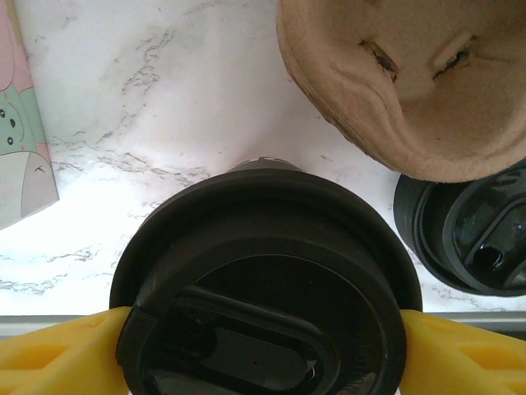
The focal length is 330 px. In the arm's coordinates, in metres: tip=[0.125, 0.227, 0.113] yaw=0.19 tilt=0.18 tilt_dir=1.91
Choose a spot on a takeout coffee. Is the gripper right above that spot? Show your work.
Takeout coffee: at (267, 280)
Spot straight below the gripper: (264, 323)
Gap right in the picture ≈ 0.001 m
Gap up in the picture ≈ 0.022 m
Picture right, in the arm's axes = (cos(yaw), sin(yaw)) = (cos(0.19), sin(0.19)) = (0.982, 0.189)
Picture up, in the arm's axes = (-sin(yaw), cos(yaw)) = (-0.189, 0.982)
Move = gap right × picture right + gap up × picture up = 0.001 × (0.982, 0.189) + 0.022 × (-0.189, 0.982) = (-0.003, 0.022) m
Goal = tip + move = (0.125, 0.227) + (-0.003, 0.022) = (0.122, 0.249) m
Length of the move = √((-0.003)² + 0.022²) = 0.022 m
Lined up (within 0.02 m)? 0.022 ≥ 0.02, so no
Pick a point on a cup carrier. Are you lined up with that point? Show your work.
Cup carrier: at (411, 82)
Spot straight below the gripper: (264, 323)
Gap right in the picture ≈ 0.061 m
Gap up in the picture ≈ 0.071 m
Picture right, in the arm's axes = (cos(yaw), sin(yaw)) = (cos(0.19), sin(0.19)) = (0.982, 0.189)
Picture up, in the arm's axes = (-sin(yaw), cos(yaw)) = (-0.189, 0.982)
Move = gap right × picture right + gap up × picture up = 0.061 × (0.982, 0.189) + 0.071 × (-0.189, 0.982) = (0.046, 0.081) m
Goal = tip + move = (0.125, 0.227) + (0.046, 0.081) = (0.171, 0.308) m
Length of the move = √(0.046² + 0.081²) = 0.093 m
Lined up (within 0.02 m)? 0.093 ≥ 0.02, so no
